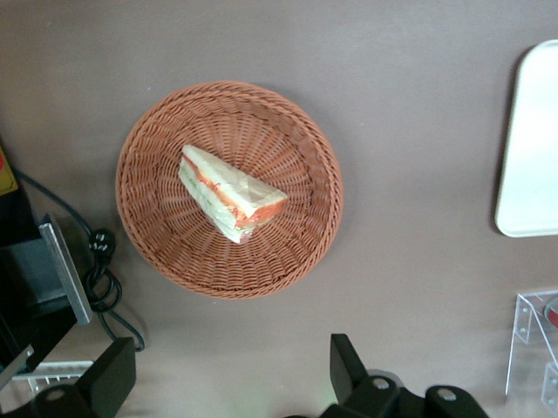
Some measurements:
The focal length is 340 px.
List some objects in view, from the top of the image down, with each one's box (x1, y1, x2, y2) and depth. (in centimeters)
white tray: [495, 40, 558, 237], 49.2 cm
brown wicker basket: [116, 82, 343, 299], 44.6 cm
wrapped sandwich: [179, 145, 287, 243], 41.6 cm
black power cable: [11, 166, 145, 352], 46.9 cm
clear acrylic box: [506, 290, 558, 418], 58.5 cm

